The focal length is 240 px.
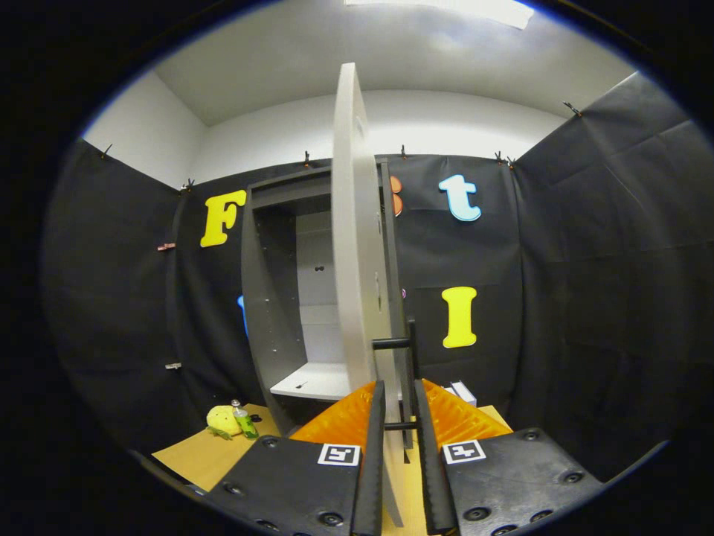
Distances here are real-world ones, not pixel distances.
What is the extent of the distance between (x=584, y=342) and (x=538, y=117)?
165.1 cm

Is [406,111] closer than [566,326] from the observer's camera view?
No

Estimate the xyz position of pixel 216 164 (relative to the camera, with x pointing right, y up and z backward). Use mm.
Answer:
(-870, 705, -1157)

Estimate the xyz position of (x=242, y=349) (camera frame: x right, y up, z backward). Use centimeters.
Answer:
(-48.7, -36.9, -87.4)

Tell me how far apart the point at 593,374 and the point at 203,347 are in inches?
60.04

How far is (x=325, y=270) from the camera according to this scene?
0.792 meters

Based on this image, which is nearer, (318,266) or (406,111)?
(318,266)

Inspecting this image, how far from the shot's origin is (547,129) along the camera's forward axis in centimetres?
97.0

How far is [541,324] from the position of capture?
730mm

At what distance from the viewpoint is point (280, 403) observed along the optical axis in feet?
1.718

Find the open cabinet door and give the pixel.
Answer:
(358, 246)

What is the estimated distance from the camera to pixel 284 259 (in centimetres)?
71.9

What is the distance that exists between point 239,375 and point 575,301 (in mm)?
1343

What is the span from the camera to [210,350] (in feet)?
2.873

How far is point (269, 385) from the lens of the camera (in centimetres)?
50.5

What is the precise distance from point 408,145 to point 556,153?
69.2 centimetres

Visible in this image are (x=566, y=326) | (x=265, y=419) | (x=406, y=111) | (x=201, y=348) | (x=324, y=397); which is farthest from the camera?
(x=406, y=111)

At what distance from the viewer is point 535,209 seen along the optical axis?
0.784m

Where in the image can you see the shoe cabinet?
(288, 298)
